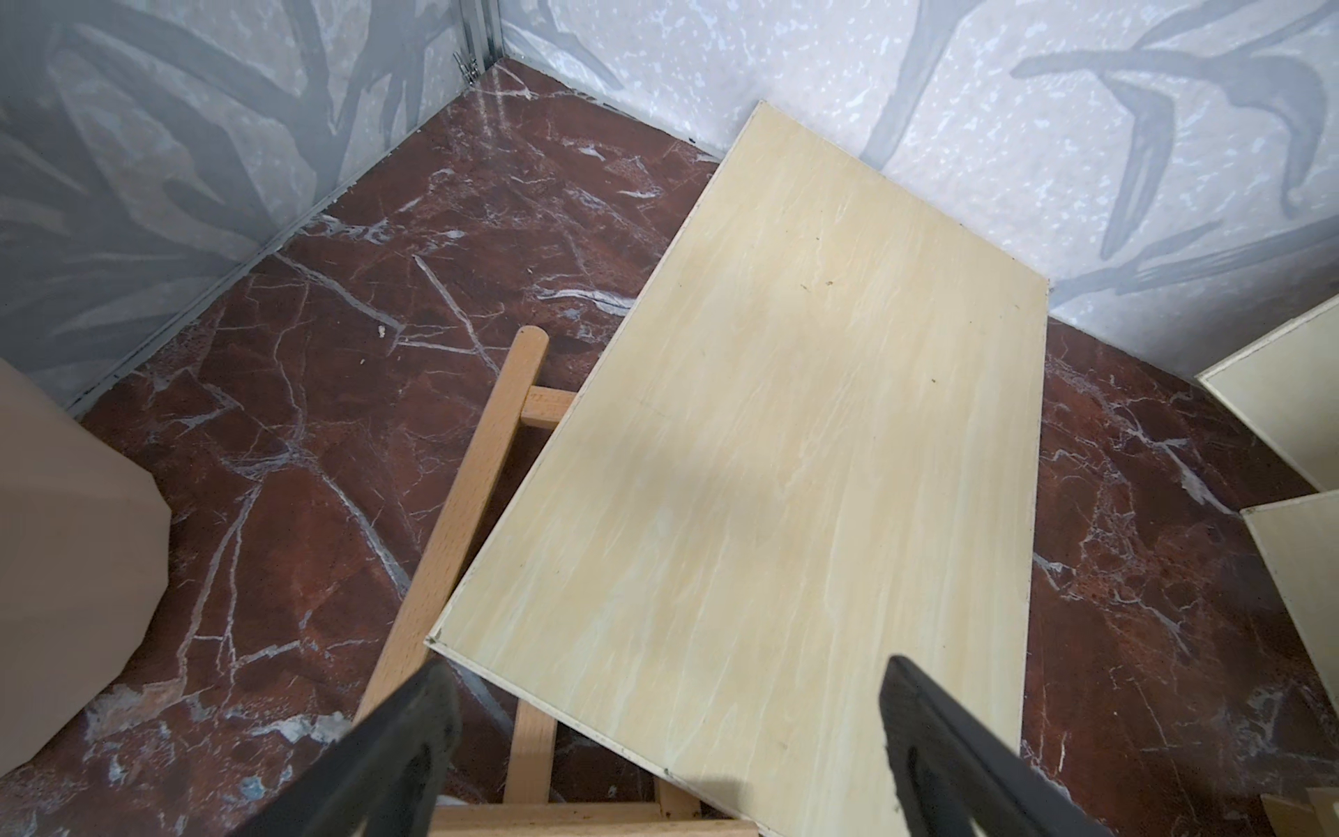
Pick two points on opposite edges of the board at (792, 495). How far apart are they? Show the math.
Real size ~ 29.7 cm
Edges: (593, 371), (1025, 640)
Apparent size = sqrt((1025 - 593)**2 + (640 - 371)**2) = 509 px
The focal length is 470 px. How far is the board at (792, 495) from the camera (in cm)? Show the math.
Distance = focal length * real size / apparent size = 470 * 29.7 / 509 = 27.4 cm
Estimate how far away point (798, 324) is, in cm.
32.4
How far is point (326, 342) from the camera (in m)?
0.298
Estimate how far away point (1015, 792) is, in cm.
6.2
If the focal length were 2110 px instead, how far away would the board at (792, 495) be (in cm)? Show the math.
Distance = focal length * real size / apparent size = 2110 * 29.7 / 509 = 123.1 cm
